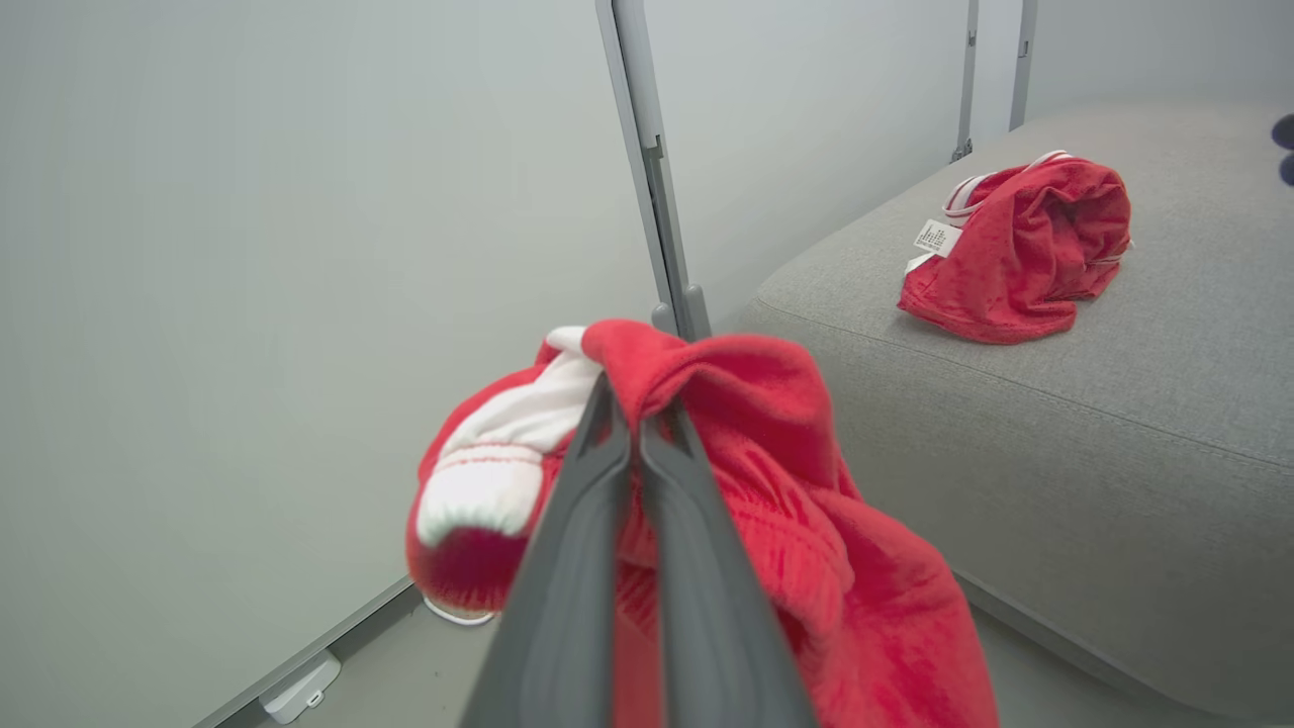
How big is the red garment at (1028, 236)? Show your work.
Real size ≈ 15.3 cm
Edges: (980, 341), (1067, 154)
Apparent size = √((1067 − 980)² + (341 − 154)²) = 206 px
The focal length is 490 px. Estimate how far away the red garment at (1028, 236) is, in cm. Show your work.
Depth = focal length × real size / apparent size = 490 × 15.3 / 206 = 36.4 cm
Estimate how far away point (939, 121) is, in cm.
126.5
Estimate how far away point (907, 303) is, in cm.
43.7
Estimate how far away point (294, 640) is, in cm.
60.5
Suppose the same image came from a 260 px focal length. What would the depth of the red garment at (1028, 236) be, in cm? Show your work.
Depth = focal length × real size / apparent size = 260 × 15.3 / 206 = 19.3 cm
